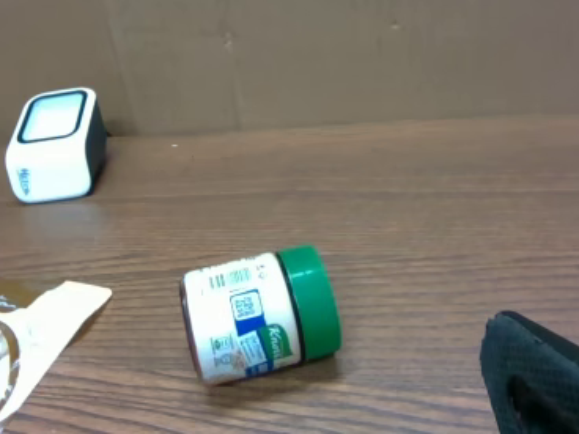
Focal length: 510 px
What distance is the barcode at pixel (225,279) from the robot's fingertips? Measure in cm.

20.2 cm

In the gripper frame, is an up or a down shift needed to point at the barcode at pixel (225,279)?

down

